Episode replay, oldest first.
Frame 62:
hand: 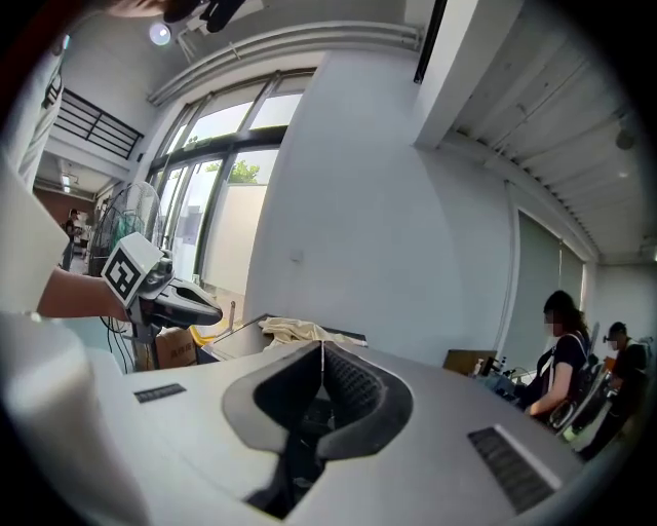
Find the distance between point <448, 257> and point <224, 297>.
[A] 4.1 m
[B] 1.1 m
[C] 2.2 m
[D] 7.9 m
C
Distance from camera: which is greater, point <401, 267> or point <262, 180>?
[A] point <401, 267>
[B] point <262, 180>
B
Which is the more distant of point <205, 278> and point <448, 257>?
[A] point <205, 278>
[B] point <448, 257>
A
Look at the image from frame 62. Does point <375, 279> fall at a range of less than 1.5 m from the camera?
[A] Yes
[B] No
A
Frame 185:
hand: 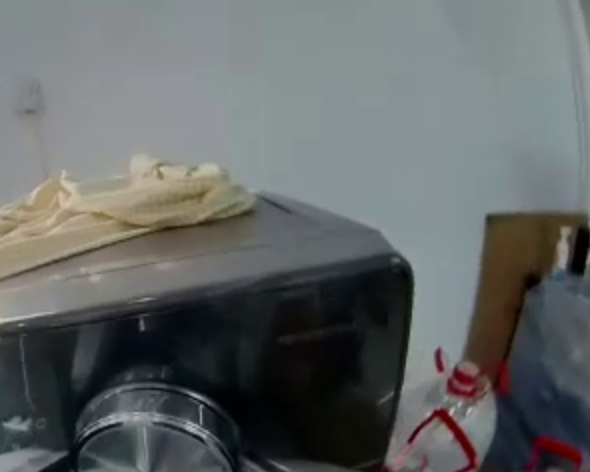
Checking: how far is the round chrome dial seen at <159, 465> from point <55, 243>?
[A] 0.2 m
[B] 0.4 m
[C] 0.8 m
A
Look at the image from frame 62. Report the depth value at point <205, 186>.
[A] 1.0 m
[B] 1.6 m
B
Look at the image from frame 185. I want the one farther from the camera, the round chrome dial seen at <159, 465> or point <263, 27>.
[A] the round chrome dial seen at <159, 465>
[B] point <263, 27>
B
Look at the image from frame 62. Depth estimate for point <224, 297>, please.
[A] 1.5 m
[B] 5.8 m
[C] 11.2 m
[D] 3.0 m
A
